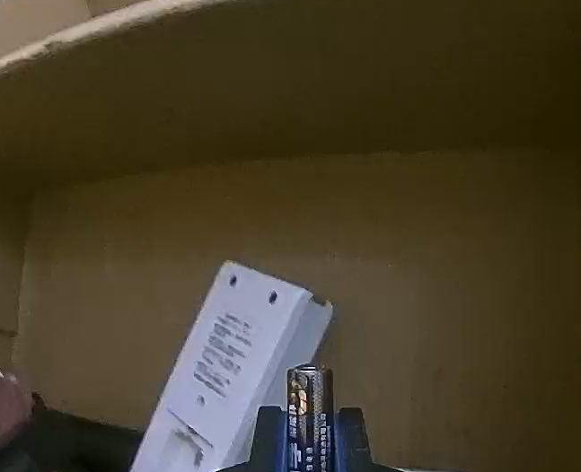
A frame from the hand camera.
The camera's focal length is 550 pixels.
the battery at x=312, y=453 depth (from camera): 10.7 centimetres
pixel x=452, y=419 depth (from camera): 18.1 centimetres
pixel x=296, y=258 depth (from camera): 22.0 centimetres
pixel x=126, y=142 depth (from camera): 22.5 centimetres
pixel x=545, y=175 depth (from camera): 18.9 centimetres
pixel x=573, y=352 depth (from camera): 17.0 centimetres
